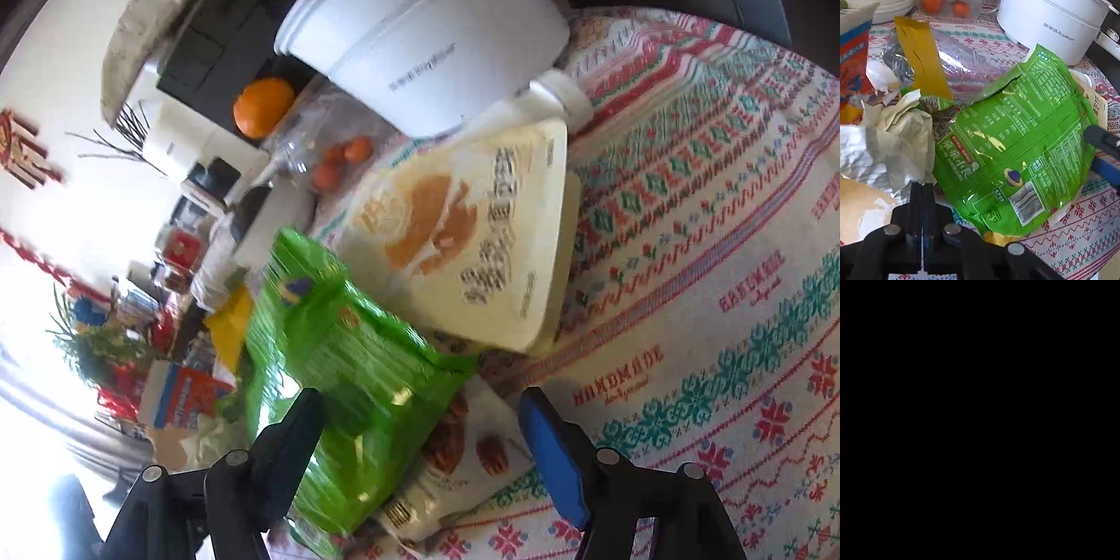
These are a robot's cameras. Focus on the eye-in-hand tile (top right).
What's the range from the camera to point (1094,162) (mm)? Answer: 236 millimeters
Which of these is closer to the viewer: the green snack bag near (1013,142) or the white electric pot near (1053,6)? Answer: the green snack bag
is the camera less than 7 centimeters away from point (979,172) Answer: nope
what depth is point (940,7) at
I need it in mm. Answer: 356 millimeters
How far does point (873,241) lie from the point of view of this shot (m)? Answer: 0.060 meters
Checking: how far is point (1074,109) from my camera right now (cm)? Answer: 18.1 centimeters
